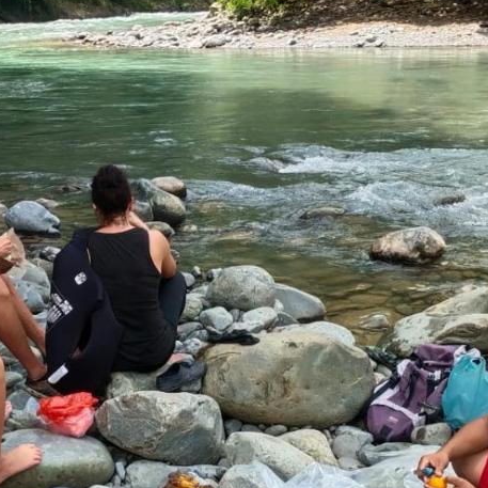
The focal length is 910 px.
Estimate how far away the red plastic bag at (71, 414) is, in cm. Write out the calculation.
Edges: (37, 414), (95, 414)
True size ≈ 27.6 cm
Apparent size = 95 - 37 = 58 px
Distance = focal length × true size / apparent size = 910 × 27.6 / 58 = 433.0 cm
